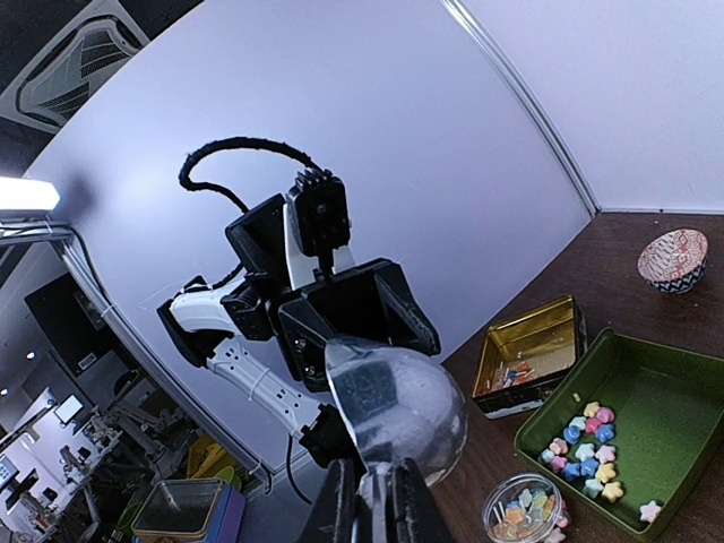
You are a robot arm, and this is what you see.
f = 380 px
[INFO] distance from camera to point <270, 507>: 673 mm
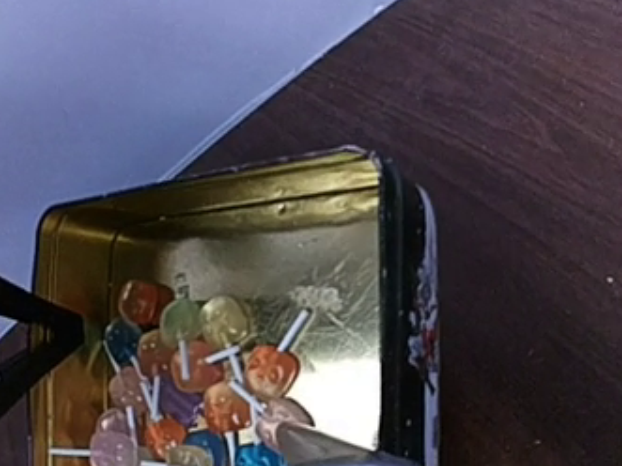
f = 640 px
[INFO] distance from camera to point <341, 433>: 240 mm
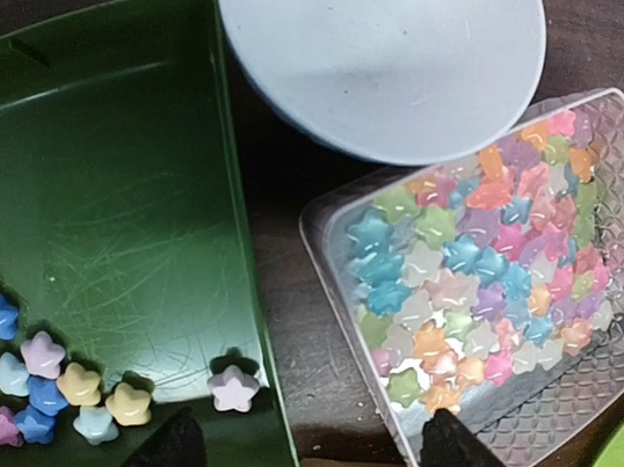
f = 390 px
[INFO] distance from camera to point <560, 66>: 187 mm
